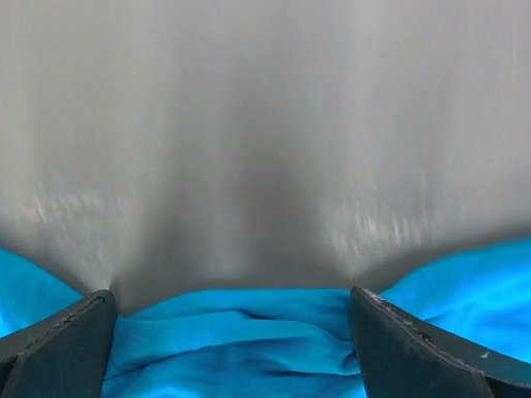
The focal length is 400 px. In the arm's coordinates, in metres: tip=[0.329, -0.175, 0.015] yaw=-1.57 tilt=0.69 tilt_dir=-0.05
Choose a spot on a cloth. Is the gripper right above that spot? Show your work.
Cloth: at (234, 393)
Going straight down, the gripper lands at: (231, 299)
Gap right in the picture ≈ 0.000 m
Gap up in the picture ≈ -0.028 m
Picture right, in the arm's axes = (cos(yaw), sin(yaw)) = (cos(-1.57), sin(-1.57)) = (0.001, -1.000)
Picture up, in the arm's axes = (-sin(yaw), cos(yaw)) = (1.000, 0.001)
Move = gap right × picture right + gap up × picture up = 0.000 × (0.001, -1.000) + (-0.028) × (1.000, 0.001) = (-0.028, 0.000) m
Target = tip + move = (0.329, -0.175) + (-0.028, 0.000) = (0.301, -0.175) m
Length of the move = √((-0.028)² + 0.000²) = 0.028 m
Lined up (within 0.02 m)? 0.028 ≥ 0.02, so no
